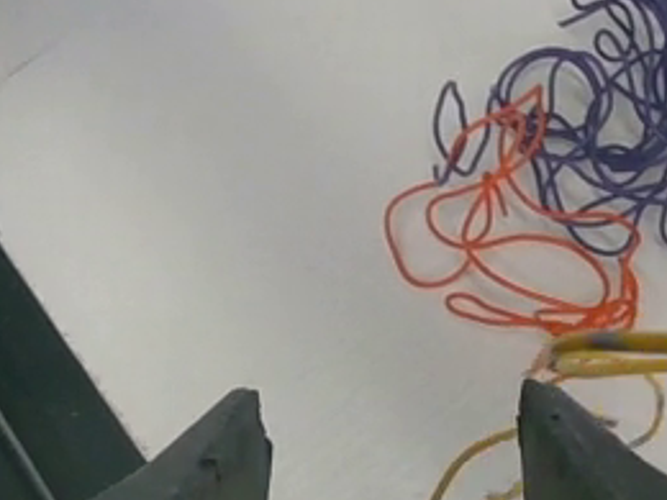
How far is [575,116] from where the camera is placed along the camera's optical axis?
0.343 meters

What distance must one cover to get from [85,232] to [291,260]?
0.261 ft

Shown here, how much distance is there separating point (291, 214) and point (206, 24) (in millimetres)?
91

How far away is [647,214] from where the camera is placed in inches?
12.76

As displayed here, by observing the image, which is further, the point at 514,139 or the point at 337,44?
the point at 337,44

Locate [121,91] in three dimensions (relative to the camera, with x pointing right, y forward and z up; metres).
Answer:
(-0.080, 0.391, 0.060)

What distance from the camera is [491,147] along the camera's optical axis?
347 mm

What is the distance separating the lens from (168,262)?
35.9 centimetres

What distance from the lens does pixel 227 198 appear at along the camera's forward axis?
0.363 meters

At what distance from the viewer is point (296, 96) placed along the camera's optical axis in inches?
14.66

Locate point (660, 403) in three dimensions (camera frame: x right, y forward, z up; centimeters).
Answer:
(10.1, 30.1, -4.7)

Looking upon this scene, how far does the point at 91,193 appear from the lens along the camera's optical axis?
377 mm

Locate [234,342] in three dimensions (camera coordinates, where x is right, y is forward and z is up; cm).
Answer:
(-3.3, 34.1, -3.2)

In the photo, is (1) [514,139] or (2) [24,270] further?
(2) [24,270]

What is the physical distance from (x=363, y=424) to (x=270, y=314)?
0.051 m

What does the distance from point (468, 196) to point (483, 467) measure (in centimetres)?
9.3

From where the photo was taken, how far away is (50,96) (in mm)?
398

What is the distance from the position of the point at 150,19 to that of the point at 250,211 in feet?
0.319

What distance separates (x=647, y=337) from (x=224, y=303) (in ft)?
0.466

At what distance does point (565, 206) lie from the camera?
13.07 inches
